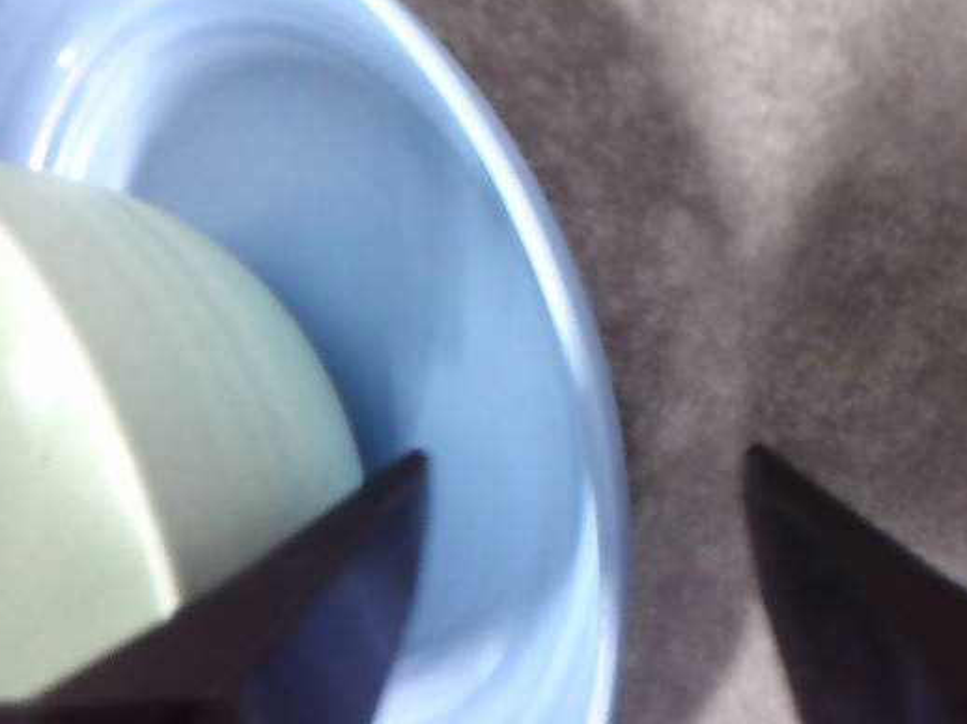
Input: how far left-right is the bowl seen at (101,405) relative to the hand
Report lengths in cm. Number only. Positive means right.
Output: -6
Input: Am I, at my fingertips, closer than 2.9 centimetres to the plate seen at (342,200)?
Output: No.
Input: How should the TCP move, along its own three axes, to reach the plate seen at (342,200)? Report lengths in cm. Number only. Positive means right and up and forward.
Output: -4, 3, 4
